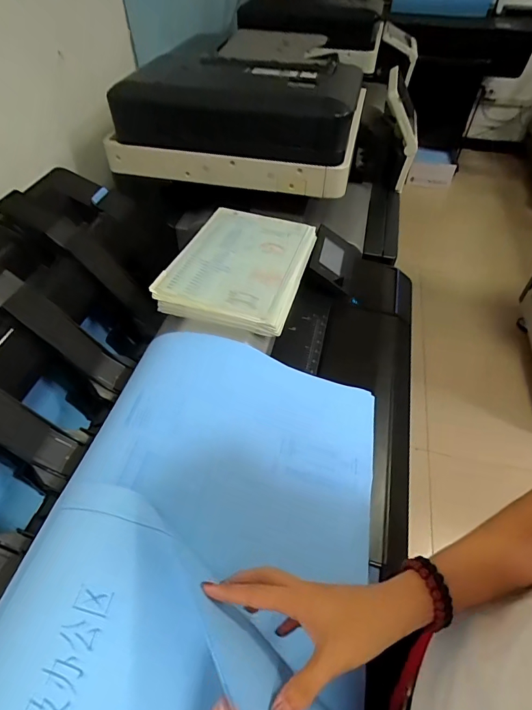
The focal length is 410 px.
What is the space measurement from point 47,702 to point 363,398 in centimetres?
52.8

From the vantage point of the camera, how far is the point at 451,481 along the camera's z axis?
151.1 cm

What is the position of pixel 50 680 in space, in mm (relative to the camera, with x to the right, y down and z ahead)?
(-190, 287, 363)

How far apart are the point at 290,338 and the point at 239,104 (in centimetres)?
57.1

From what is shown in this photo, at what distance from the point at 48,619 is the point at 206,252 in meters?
0.590

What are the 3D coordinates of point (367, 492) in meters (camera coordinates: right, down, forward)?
(0.142, 0.191, 0.574)

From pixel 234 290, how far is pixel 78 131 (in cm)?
81.8

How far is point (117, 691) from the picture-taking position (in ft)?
1.222

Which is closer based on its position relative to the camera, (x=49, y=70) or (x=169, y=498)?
(x=169, y=498)

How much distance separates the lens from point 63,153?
1156mm

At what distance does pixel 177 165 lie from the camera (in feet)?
3.481

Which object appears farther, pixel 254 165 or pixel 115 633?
pixel 254 165

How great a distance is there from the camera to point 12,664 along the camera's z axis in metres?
0.364

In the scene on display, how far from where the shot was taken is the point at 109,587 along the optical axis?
415 mm

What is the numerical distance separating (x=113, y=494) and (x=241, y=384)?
0.803ft

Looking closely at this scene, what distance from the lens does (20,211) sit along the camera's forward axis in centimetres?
68.4

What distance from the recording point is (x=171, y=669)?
394 mm

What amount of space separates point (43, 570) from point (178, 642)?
156mm

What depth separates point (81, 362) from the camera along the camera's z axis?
2.191ft

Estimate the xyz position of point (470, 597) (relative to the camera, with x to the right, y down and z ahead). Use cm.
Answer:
(17.7, 21.0, 35.7)

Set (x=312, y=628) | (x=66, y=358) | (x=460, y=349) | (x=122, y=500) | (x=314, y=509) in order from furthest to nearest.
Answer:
(x=460, y=349)
(x=66, y=358)
(x=314, y=509)
(x=122, y=500)
(x=312, y=628)

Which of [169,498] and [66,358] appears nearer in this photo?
[169,498]

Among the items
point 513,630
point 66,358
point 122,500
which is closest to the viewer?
point 513,630
